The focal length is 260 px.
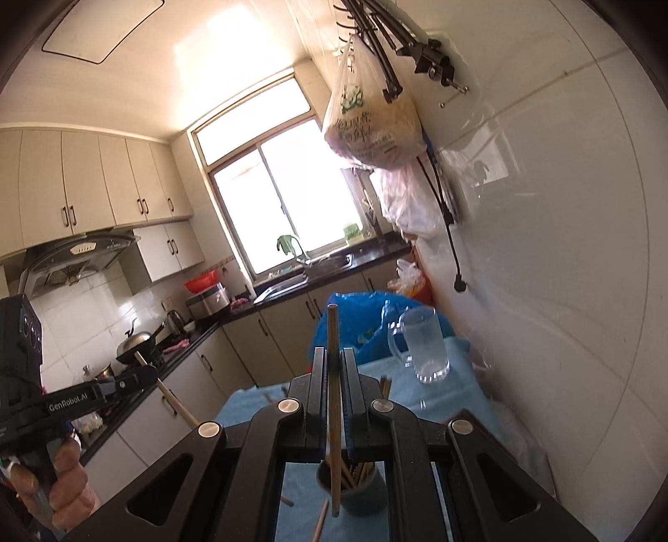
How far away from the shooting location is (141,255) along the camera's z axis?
1.472 meters

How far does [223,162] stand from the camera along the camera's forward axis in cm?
204.8

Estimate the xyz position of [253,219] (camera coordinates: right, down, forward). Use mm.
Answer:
(-688, -627, 2208)

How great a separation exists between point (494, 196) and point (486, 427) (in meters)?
0.380

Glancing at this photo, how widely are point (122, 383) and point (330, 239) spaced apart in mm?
2089

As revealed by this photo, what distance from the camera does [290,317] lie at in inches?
66.59

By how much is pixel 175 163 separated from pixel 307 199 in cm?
141.9

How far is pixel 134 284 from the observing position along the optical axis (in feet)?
5.093

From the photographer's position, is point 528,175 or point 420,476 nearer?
point 420,476

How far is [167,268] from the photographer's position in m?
1.715

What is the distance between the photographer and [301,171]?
6.608 ft

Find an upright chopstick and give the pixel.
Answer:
(333, 400)

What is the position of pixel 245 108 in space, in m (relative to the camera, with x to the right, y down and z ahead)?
(-0.783, -1.704, 1.881)

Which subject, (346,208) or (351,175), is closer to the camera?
(351,175)

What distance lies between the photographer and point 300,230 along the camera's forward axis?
217.4 cm

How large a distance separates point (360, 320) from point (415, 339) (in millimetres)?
446

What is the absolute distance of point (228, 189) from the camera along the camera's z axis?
214.5 cm

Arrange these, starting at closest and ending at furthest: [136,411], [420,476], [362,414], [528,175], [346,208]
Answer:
[420,476] → [362,414] → [528,175] → [136,411] → [346,208]
